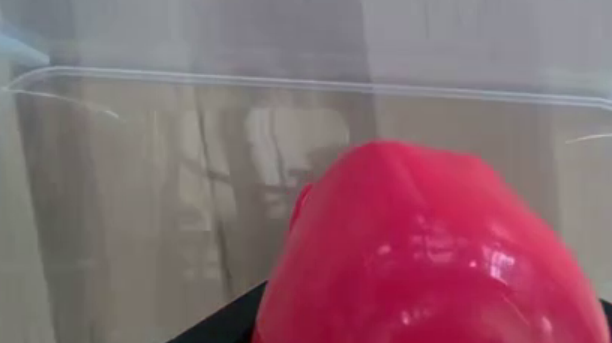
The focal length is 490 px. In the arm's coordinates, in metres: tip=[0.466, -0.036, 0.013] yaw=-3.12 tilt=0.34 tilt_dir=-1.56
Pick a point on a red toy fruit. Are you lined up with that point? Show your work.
Red toy fruit: at (435, 316)
Spot straight below the gripper: (414, 299)
Offset right in the image ≈ -0.001 m
Offset up in the image ≈ 0.006 m, ignoring height (the point only appears below the landing spot because of the viewpoint)
Image right, in the arm's axes = (cos(yaw), sin(yaw)) = (cos(-3.12), sin(-3.12)) = (-1.000, -0.022)
Image up, in the arm's axes = (-sin(yaw), cos(yaw)) = (0.022, -1.000)
Move = offset right * image right + offset up * image up = -0.001 * (-1.000, -0.022) + 0.006 * (0.022, -1.000) = (0.001, -0.006) m
Goal = tip + move = (0.466, -0.036) + (0.001, -0.006) = (0.467, -0.042) m
Length of the move = sqrt(0.001^2 + (-0.006)^2) = 0.006 m
Lined up (within 0.02 m)? 0.006 < 0.02, so yes
